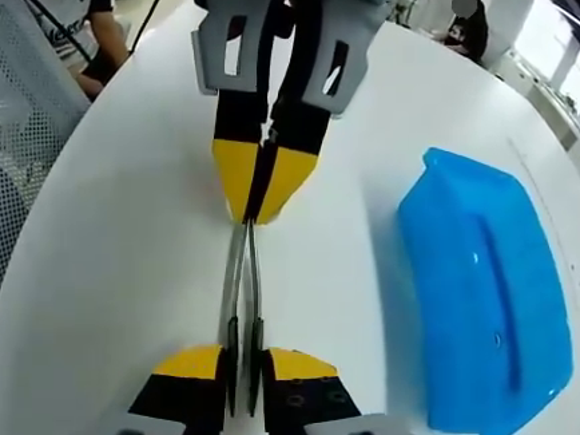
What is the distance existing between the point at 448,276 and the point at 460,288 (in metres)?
0.012

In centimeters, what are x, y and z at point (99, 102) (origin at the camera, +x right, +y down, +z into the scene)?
(-16.5, -10.5, 19.4)

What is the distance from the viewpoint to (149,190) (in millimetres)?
157

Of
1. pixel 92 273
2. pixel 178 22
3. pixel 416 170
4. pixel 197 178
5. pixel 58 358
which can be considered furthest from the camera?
pixel 178 22

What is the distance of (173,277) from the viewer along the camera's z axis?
0.435 feet

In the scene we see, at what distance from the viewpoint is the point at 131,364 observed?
10.3 cm

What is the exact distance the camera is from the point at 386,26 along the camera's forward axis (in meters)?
0.545

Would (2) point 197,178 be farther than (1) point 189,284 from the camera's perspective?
Yes

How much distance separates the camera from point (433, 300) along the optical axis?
0.142 meters

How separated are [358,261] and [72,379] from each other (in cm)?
17.0

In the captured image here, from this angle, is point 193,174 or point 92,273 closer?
point 92,273

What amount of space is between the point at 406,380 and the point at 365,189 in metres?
0.130

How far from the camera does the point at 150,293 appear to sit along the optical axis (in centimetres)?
12.5

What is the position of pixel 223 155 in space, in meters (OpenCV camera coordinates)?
(-0.029, -0.027, 0.121)

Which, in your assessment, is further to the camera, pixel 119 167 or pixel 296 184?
pixel 119 167

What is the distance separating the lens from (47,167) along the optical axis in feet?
0.555

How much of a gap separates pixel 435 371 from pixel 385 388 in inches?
1.20

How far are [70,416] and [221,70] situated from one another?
17.5cm

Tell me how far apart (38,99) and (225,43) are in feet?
0.593

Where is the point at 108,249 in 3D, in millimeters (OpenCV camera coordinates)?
(-98, 18, 130)

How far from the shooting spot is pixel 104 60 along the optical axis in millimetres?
574

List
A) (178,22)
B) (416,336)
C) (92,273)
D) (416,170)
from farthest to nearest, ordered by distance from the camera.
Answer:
1. (178,22)
2. (416,170)
3. (416,336)
4. (92,273)

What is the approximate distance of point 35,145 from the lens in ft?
0.502
